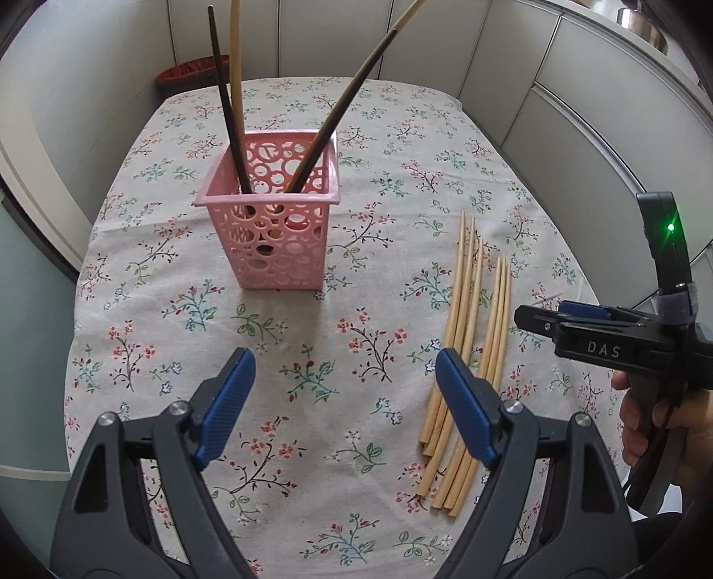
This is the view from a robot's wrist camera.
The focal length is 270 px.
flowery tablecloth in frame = yes
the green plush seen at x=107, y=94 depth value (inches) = not visible
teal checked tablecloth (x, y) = not in frame
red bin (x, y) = x=192, y=74
